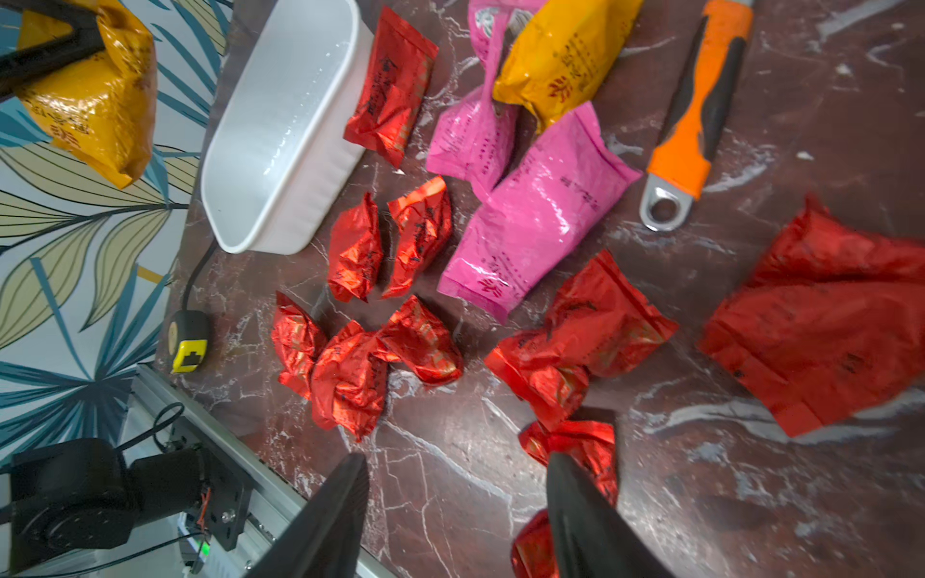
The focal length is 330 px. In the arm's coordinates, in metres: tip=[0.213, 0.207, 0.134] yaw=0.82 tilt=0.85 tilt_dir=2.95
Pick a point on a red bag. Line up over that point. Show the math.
Red bag: pixel (575, 445)
Going straight down, the gripper lands at: (542, 424)
Gap right in the picture: about 0.012 m
Gap up in the picture: about -0.011 m
Picture right, in the arm's axes = (cos(yaw), sin(yaw)) = (cos(0.82), sin(0.82)) = (0.682, 0.731)
Picture up, in the arm's axes = (-sin(yaw), cos(yaw)) = (-0.731, 0.682)
Move = gap right * picture right + gap up * picture up = 0.012 * (0.682, 0.731) + (-0.011) * (-0.731, 0.682) = (0.016, 0.001) m
Goal = tip + move = (0.213, 0.207) + (0.016, 0.001) = (0.229, 0.208) m
Length of the move = sqrt(0.016^2 + 0.001^2) = 0.016 m
Already lined up (within 0.02 m)? 0.016 < 0.02, so yes
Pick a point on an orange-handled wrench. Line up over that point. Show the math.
Orange-handled wrench: pixel (701, 110)
Going straight down, the gripper lands at: (542, 424)
Gap right in the picture: about 0.088 m
Gap up in the picture: about 0.150 m
Picture right, in the arm's axes = (cos(yaw), sin(yaw)) = (cos(0.82), sin(0.82)) = (0.682, 0.731)
Picture up, in the arm's axes = (-sin(yaw), cos(yaw)) = (-0.731, 0.682)
Move = gap right * picture right + gap up * picture up = 0.088 * (0.682, 0.731) + 0.150 * (-0.731, 0.682) = (-0.050, 0.167) m
Goal = tip + move = (0.213, 0.207) + (-0.050, 0.167) = (0.163, 0.374) m
Length of the move = sqrt((-0.050)^2 + 0.167^2) = 0.174 m
Already lined up (within 0.02 m)? 0.174 >= 0.02, so no
